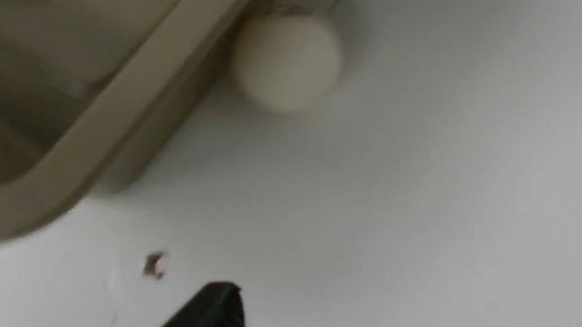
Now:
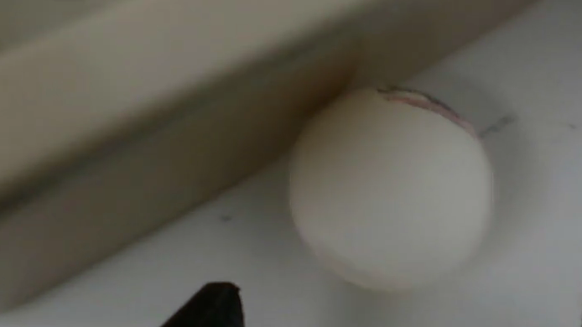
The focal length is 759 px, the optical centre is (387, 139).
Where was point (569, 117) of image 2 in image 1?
out of view
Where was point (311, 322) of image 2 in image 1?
[272, 142]
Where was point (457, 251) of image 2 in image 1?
[332, 81]
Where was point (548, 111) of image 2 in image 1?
out of view
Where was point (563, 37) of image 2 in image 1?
out of view
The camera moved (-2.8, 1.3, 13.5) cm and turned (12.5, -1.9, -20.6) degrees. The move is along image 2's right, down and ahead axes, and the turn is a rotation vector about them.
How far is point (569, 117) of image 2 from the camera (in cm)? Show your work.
Same point in image 1: out of view, so can't triangulate
Depth ≈ 18.3 cm
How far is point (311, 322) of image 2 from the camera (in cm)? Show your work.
Same point in image 1: (272, 142)
Lens distortion: small
With the camera's turn undone = (272, 142) rotated by (-12.5, 1.9, 20.6) degrees = (272, 269)
Parallax in y = 269 - 322 = -53 px
Pixels from centre = 269 - 139 = 130 px
Depth = (focal length × move down - pixels from centre × move ahead) / parallax = (759 × 1.3 - 130 × 13.5) / (-53) = (986.7 - 1755) / (-53) = -768.3 / (-53) = 14.5 cm
